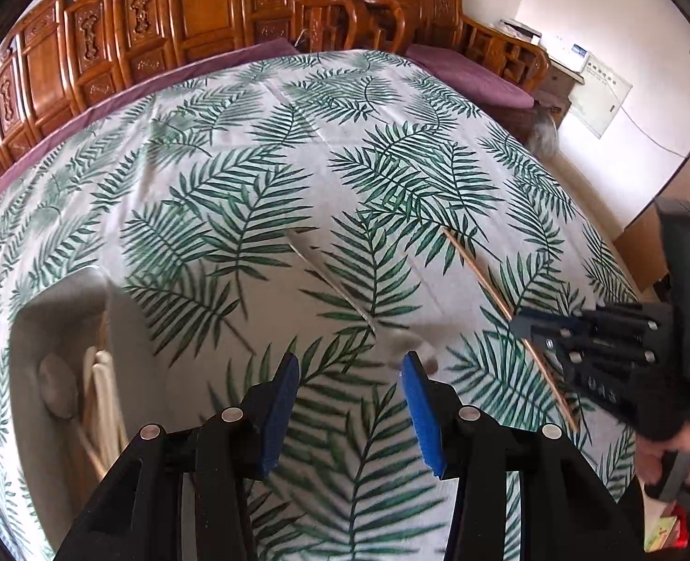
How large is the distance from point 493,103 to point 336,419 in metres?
1.01

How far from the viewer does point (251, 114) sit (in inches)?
11.88

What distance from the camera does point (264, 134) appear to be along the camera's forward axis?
279 millimetres

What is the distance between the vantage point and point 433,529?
12.0cm

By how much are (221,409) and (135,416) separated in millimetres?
64

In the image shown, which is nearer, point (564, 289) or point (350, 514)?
point (350, 514)

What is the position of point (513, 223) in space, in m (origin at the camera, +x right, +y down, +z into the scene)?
(0.168, -0.058, 0.247)

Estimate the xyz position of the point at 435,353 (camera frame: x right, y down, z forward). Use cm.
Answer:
(6.0, 4.8, 17.8)

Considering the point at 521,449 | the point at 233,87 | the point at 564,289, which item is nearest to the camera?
the point at 521,449

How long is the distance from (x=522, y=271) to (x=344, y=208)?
0.549 feet

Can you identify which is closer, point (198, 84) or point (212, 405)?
point (212, 405)

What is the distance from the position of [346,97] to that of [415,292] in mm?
302

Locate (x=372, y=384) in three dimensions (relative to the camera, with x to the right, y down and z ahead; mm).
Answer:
(16, 63, 166)

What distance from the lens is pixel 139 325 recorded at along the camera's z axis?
15.5 centimetres

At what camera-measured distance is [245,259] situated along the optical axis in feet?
0.66

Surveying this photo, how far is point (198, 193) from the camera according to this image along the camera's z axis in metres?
0.23

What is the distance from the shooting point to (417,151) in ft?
0.94

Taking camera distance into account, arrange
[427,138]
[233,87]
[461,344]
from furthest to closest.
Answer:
1. [233,87]
2. [427,138]
3. [461,344]

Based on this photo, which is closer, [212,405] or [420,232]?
[212,405]

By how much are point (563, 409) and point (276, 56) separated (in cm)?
105.6

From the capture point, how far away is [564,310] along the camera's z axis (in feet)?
0.67

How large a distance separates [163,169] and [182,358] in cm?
21.0

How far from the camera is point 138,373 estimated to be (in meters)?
0.15
